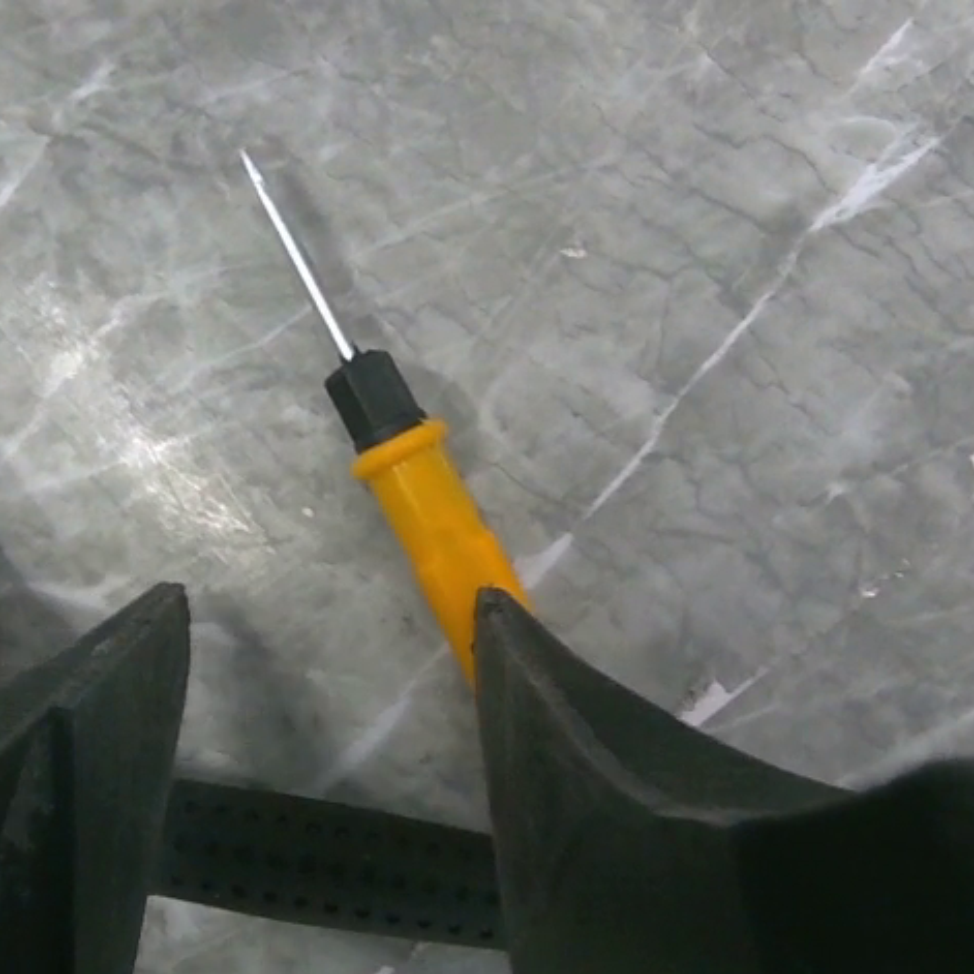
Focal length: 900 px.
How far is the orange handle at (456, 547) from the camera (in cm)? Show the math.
Physical size: about 1.5 cm
Edge pixels: (414, 570), (488, 530)
Size in pixels = sqrt((488 - 414)^2 + (570 - 530)^2) = 84 px
Distance from the camera = focal length * physical size / size in pixels = 900 * 1.5 / 84 = 16.1 cm
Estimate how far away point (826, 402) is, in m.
0.17
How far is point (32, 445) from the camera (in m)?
0.17
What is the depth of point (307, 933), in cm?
16.3
